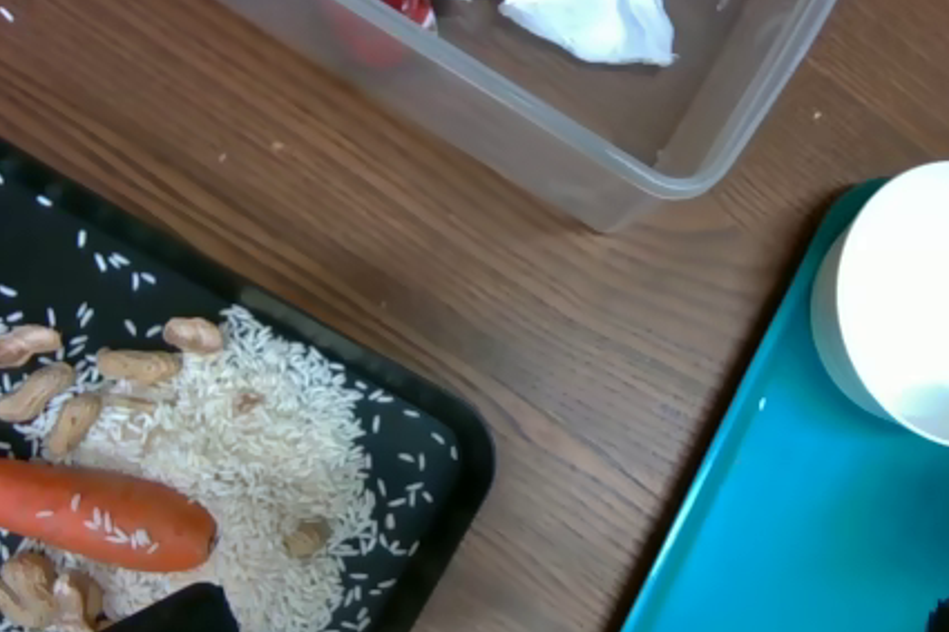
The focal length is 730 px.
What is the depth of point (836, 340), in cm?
30.5
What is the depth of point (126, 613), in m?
0.266
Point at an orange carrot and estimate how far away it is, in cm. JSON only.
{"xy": [45, 501], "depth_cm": 25.1}
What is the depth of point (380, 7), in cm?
21.6
